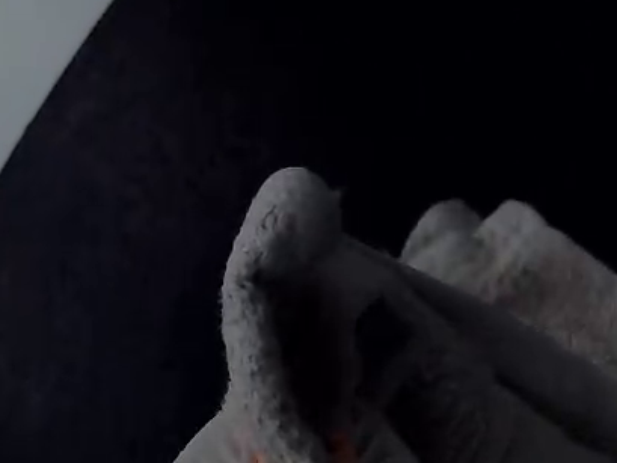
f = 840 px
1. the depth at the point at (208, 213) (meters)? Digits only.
0.316
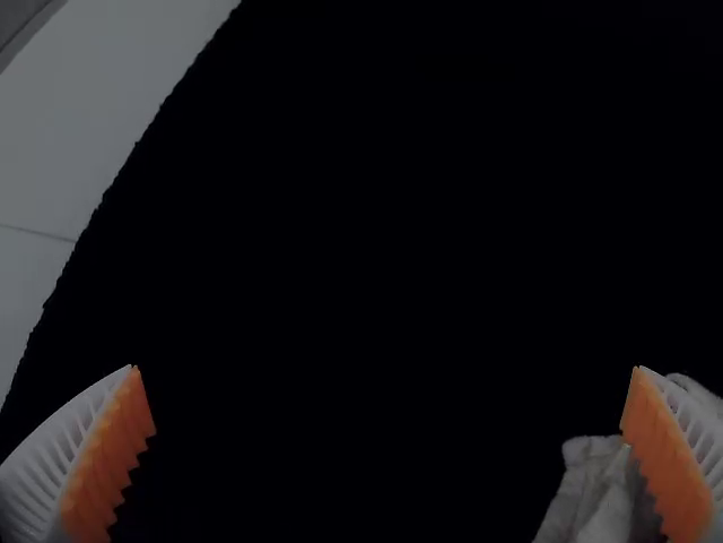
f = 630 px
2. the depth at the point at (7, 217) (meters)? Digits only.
0.308
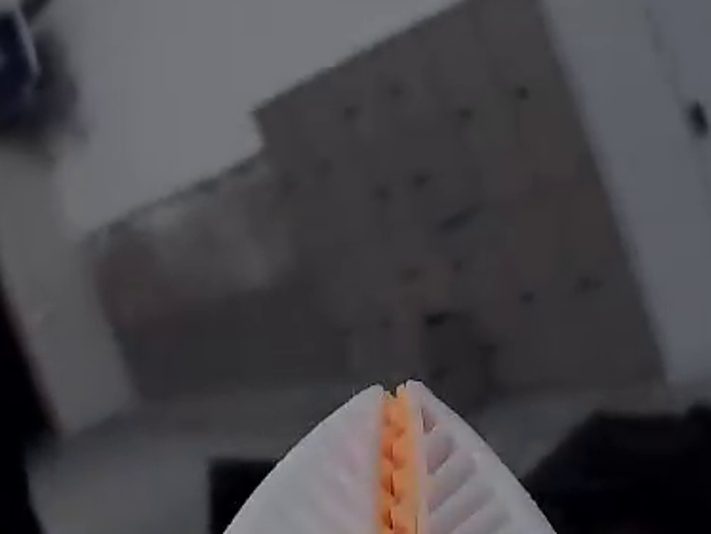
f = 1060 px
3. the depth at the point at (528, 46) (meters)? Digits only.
2.544
